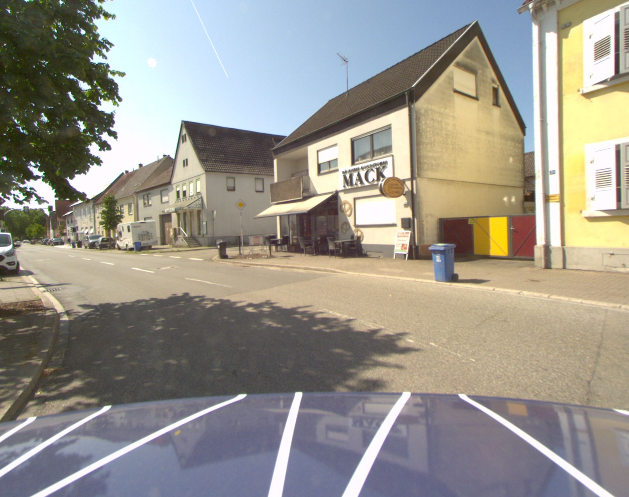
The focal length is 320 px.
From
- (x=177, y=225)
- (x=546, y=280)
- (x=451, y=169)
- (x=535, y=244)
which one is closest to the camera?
(x=546, y=280)

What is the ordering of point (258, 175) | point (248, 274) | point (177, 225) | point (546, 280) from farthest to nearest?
1. point (177, 225)
2. point (258, 175)
3. point (248, 274)
4. point (546, 280)

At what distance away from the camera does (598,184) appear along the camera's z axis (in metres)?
8.06

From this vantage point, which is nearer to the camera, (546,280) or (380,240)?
(546,280)

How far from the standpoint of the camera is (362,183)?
14323 millimetres

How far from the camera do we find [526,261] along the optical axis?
10643 millimetres

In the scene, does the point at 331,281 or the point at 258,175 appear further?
the point at 258,175

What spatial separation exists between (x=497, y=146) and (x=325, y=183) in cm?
846

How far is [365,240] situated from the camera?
47.7 feet

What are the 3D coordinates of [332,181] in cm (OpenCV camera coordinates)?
(86, -338, 1600)

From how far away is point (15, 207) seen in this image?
688cm

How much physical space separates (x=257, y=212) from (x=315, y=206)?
16.5 meters

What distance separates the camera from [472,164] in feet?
47.0

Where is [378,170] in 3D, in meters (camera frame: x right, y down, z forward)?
(2.64, -3.29, 13.50)

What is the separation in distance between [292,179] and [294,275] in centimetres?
1100

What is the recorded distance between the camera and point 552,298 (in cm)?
680

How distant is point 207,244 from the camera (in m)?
28.6

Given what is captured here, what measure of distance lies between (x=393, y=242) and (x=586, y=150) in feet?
21.6

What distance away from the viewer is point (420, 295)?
7.75 meters

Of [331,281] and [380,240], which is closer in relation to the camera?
[331,281]

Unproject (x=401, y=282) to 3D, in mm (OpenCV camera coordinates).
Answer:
(2488, 951, 9428)

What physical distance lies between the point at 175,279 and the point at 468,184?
12.7m

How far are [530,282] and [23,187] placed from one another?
11.8 metres
